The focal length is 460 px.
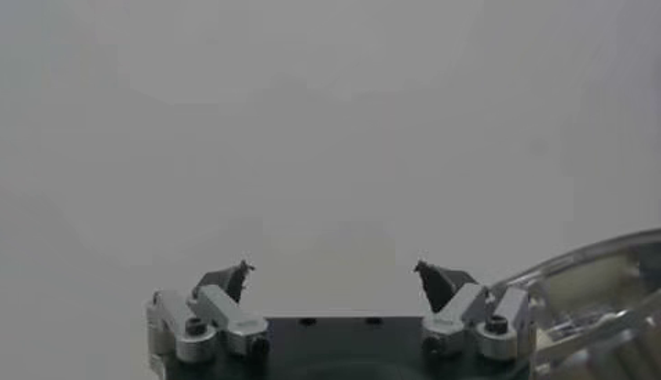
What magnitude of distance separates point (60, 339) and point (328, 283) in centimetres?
41.6

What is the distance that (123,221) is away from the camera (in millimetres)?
708

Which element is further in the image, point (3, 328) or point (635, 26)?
point (635, 26)

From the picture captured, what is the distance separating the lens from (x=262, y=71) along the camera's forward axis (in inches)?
31.23

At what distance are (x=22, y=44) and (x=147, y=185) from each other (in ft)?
1.022

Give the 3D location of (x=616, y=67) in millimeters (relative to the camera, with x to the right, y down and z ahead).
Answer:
(599, -259, 975)

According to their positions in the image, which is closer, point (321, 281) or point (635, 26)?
point (321, 281)

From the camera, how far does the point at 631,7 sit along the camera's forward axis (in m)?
1.013

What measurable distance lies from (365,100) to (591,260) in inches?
17.37

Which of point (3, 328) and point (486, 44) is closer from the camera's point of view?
point (3, 328)

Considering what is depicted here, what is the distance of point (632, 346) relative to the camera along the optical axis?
12.88 inches

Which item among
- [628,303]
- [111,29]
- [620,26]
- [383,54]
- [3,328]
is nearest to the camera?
[628,303]

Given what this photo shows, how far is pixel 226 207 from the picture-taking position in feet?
2.441

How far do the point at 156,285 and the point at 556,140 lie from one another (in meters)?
0.777

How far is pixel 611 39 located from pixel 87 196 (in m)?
1.077

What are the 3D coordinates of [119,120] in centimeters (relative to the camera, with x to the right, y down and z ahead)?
(-34.7, -11.3, 72.7)

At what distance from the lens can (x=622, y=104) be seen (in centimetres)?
95.8

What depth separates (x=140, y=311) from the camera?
2.274 ft

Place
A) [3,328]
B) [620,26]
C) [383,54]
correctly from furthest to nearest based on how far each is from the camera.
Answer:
1. [620,26]
2. [383,54]
3. [3,328]

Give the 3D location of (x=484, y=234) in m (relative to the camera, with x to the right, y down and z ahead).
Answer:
(0.273, 0.078, 0.828)

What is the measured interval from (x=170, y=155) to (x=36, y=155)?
20.7cm

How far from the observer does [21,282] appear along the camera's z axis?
0.666 m

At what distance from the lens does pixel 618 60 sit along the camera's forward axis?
38.57 inches
